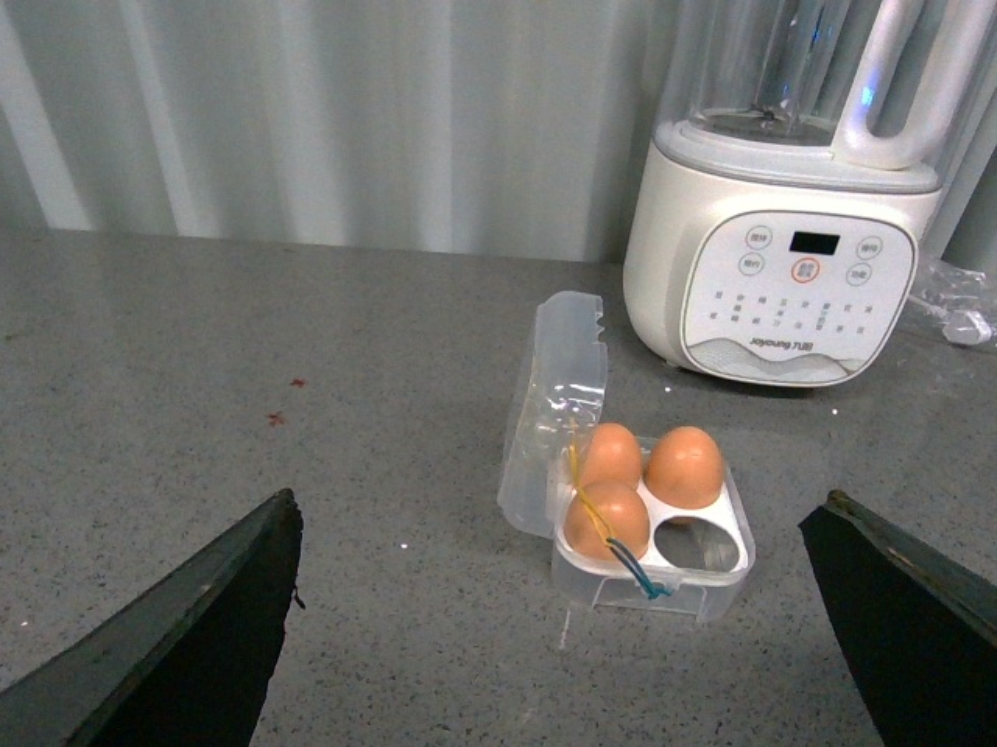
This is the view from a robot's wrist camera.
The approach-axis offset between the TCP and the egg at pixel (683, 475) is 17.7 centimeters.
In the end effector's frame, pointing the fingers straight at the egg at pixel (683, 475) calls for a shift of 8.7 centimeters right and 13.3 centimeters down.
